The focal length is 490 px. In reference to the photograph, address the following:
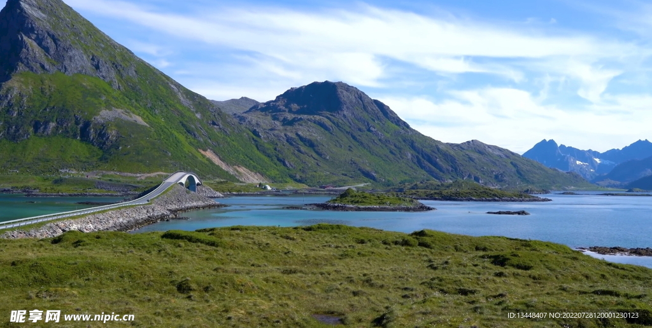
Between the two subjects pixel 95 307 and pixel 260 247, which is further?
pixel 260 247

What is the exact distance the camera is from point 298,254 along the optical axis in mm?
50125

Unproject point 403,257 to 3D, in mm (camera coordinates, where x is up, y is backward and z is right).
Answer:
(-9876, -51438, 8135)

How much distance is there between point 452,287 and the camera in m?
36.7

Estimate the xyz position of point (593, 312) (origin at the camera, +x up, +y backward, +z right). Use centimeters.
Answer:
(-813, -2677, 1461)

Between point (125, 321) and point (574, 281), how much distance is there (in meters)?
35.7

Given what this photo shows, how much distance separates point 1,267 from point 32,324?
1311 centimetres

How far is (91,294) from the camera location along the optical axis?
1217 inches

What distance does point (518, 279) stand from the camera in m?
41.4

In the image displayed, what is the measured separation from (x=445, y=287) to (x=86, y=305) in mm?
24363

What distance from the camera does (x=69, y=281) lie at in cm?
3328

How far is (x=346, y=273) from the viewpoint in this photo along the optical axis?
136 ft

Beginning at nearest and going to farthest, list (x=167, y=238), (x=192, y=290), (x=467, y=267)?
(x=192, y=290), (x=467, y=267), (x=167, y=238)

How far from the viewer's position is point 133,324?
25156mm

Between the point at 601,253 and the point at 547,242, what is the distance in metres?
19.7

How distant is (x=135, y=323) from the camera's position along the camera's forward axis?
25.4 metres

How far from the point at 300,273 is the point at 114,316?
57.6 ft

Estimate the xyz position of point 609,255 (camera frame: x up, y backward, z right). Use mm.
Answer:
(-14161, -75812, 43962)

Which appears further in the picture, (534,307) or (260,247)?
(260,247)

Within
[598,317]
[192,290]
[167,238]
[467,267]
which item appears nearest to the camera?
[598,317]

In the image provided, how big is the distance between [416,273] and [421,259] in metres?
8.30

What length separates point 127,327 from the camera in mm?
24703

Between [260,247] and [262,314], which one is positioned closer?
[262,314]
